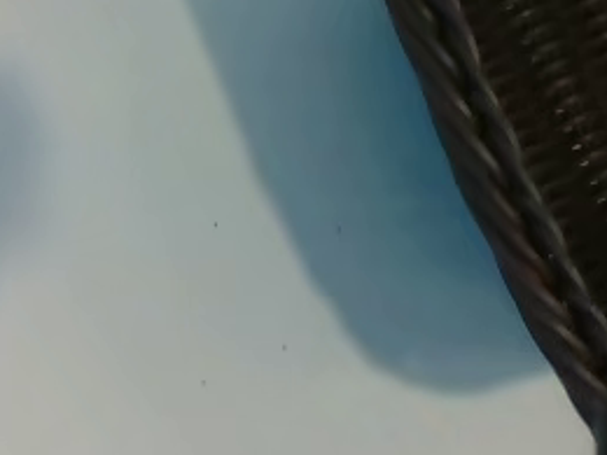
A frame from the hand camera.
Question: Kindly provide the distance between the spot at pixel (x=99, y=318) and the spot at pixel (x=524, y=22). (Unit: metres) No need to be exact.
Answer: 0.15 metres

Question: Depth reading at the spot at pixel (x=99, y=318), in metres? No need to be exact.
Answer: 0.34 metres

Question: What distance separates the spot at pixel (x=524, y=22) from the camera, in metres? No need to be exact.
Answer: 0.36 metres

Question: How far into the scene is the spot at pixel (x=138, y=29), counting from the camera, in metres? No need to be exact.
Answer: 0.35 metres

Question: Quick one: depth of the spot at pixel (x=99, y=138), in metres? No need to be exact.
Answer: 0.35 metres

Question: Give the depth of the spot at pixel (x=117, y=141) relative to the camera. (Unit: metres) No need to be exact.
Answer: 0.35 metres

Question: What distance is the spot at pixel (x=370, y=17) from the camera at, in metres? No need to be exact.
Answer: 0.37 metres

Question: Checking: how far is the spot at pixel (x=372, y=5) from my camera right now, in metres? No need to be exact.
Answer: 0.37 metres

